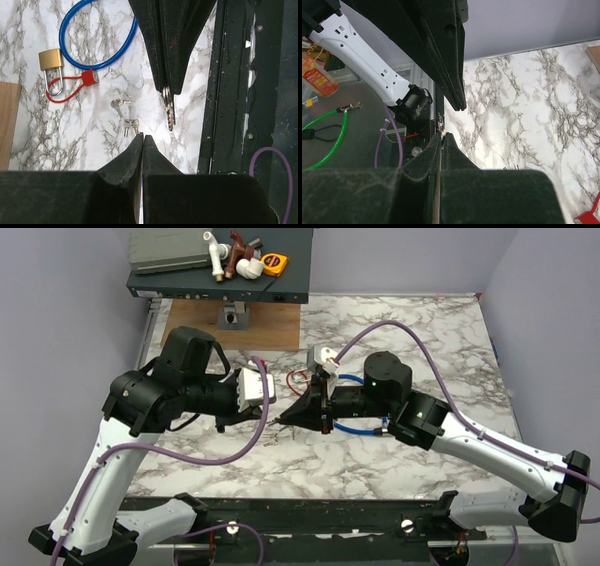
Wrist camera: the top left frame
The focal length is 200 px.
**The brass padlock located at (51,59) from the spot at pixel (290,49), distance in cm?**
55.3

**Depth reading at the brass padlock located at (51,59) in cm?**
48.3

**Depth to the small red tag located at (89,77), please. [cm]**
46.3

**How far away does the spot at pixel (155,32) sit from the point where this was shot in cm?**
10.3

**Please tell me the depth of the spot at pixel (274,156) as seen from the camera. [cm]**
41.5

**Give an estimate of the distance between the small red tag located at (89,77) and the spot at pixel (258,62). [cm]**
38.4

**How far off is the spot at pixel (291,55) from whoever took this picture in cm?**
42.2

